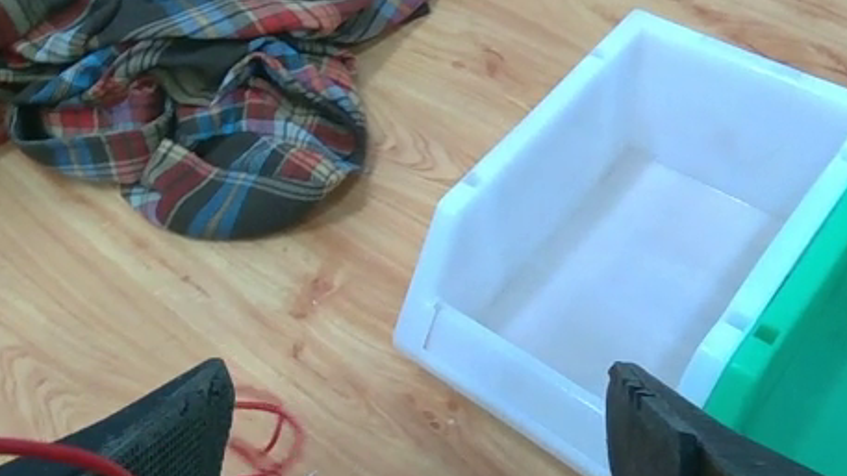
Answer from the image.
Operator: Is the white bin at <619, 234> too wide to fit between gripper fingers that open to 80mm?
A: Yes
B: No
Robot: A
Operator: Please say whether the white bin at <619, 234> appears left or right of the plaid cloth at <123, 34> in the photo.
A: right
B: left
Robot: A
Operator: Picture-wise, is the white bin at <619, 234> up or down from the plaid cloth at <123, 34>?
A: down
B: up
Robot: A
